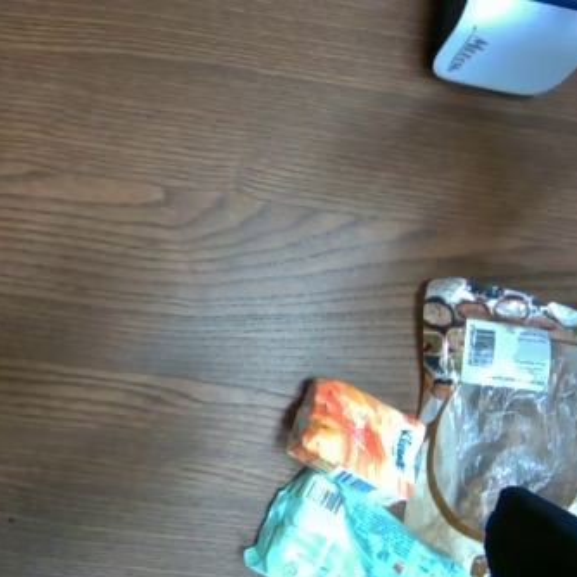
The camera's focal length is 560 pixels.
(1) distance from camera to the white printed label at pixel x=505, y=361? No need to be exact. Reply in plain English.
Solution: Around 34 cm.
(2) How wide does the white printed label at pixel x=505, y=361 measure? No need to be exact. Reply in plain English.
Solution: Looks like 5 cm.
